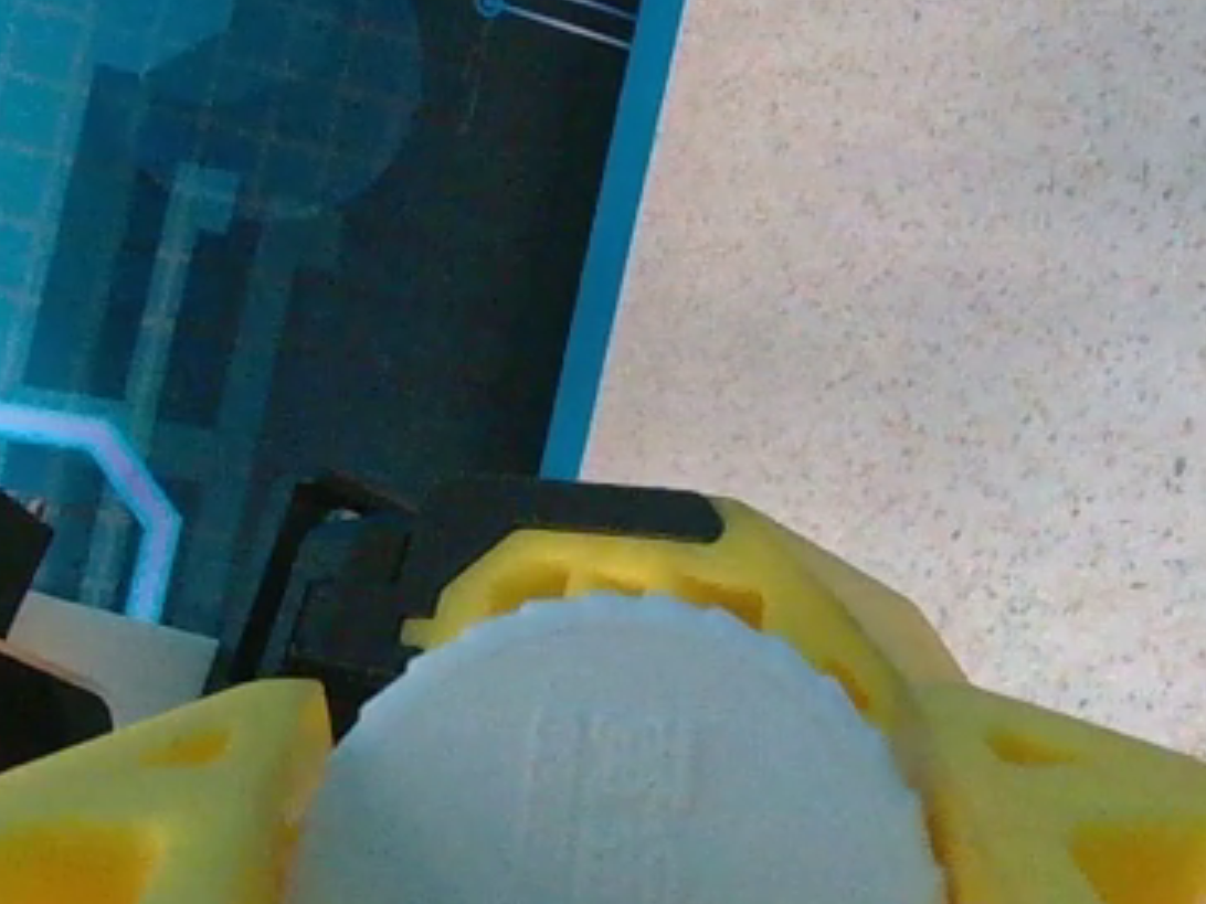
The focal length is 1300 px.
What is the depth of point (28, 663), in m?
0.13
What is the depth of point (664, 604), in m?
0.08
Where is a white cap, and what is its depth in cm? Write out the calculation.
Location: (607, 829)
Endpoints: (306, 824), (922, 824)
Size in the image = 922 - 306 = 616 px
True size ≈ 3.5 cm
Depth = focal length × true size / size in the image = 1300 × 3.5 / 616 = 7.4 cm
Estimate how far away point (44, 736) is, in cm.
12.9
